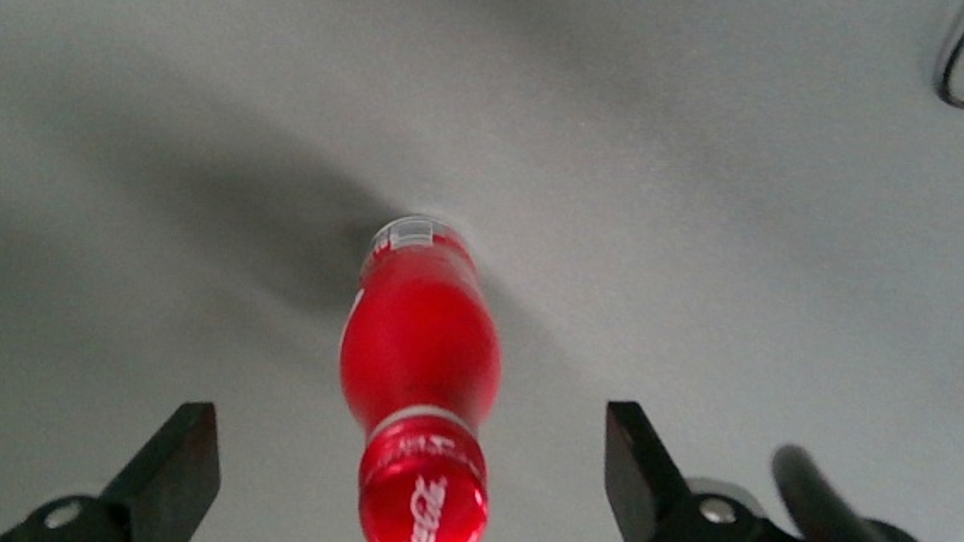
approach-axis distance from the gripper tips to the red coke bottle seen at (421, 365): 0.6 in
